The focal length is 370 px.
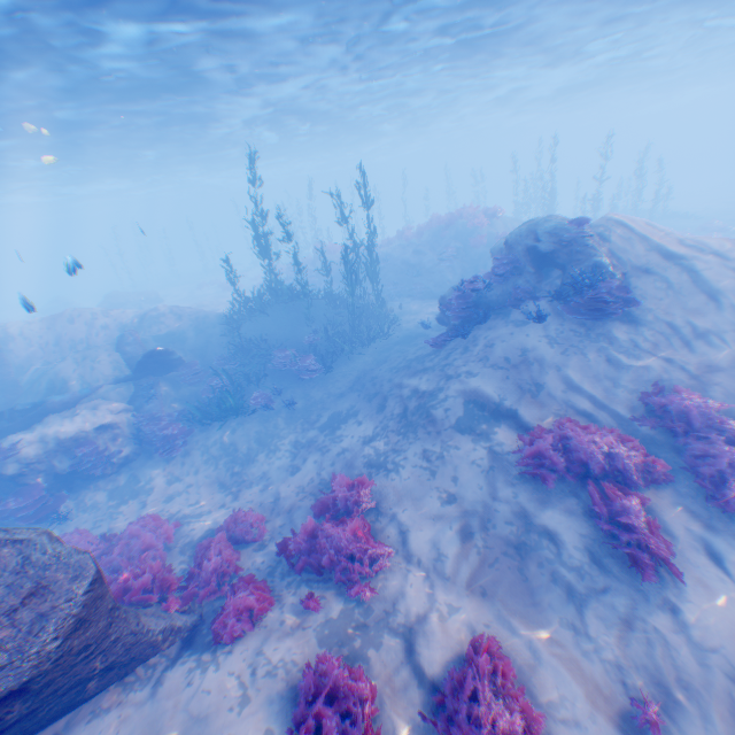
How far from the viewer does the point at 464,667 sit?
4.95 m

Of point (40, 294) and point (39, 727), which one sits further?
point (40, 294)

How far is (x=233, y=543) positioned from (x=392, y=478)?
4268 millimetres

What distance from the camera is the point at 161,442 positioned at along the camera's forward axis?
13.5 m

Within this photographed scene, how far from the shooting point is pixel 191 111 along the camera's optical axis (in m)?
22.8

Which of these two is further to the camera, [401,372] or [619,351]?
[401,372]

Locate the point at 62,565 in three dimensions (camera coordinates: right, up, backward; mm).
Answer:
(-4443, -2887, -5355)

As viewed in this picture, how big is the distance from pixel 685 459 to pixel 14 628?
37.0 feet

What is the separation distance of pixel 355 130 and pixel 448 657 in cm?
4397

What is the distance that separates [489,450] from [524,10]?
803 inches

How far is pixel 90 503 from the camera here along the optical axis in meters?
12.5

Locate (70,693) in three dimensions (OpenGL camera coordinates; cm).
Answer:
(-424, -465, -525)

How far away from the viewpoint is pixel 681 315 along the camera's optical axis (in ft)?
30.8

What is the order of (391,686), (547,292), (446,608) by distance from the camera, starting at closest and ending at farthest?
(391,686) < (446,608) < (547,292)

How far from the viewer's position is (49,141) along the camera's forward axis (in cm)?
2384

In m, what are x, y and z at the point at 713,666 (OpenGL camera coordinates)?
(4.79, -4.14, -5.09)

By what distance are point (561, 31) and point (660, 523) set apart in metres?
25.7

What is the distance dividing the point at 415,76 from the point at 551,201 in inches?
614

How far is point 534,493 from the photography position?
7320 millimetres

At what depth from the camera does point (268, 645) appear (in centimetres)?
572

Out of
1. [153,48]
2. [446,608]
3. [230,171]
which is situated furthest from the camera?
[230,171]

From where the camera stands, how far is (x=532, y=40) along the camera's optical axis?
68.2 ft

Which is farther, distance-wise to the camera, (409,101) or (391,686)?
(409,101)
